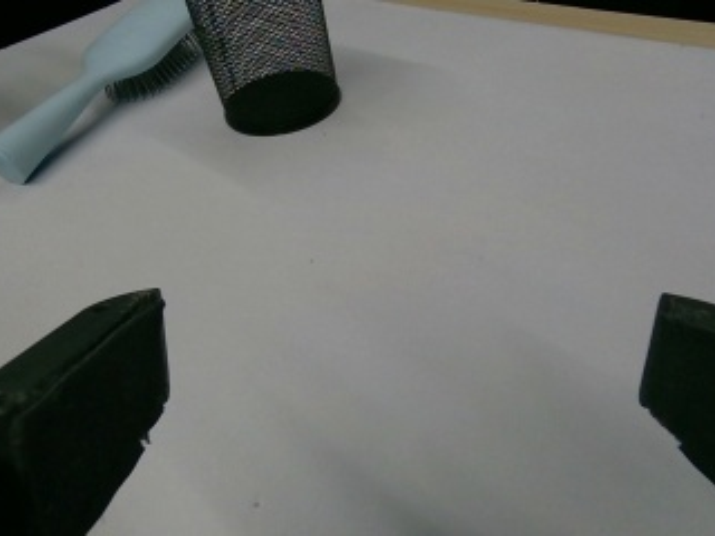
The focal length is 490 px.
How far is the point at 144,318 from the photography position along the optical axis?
7.9cm

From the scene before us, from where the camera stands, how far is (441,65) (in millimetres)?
354

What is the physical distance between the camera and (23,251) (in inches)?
10.73

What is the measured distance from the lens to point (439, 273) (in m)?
0.214

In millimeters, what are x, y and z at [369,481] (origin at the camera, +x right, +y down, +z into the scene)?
(4, 69, 157)

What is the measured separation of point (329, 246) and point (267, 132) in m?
0.122

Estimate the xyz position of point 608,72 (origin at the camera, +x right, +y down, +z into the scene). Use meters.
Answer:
(0.163, -0.127, 0.313)

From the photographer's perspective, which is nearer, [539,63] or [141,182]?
[141,182]

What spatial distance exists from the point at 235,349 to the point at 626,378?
14.8 cm

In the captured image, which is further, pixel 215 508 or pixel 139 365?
pixel 215 508

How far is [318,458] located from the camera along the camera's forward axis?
165 mm

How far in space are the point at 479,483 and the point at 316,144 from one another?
0.721ft

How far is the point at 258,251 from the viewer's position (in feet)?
0.795

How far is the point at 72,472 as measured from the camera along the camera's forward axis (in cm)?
6.2

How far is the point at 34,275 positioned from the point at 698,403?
289 mm

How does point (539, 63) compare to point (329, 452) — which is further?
point (539, 63)

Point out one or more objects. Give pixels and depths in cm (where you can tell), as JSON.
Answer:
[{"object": "hairbrush", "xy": [74, 83], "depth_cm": 35.3}, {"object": "black mesh cup", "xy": [267, 54]}]

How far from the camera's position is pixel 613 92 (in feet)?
0.970
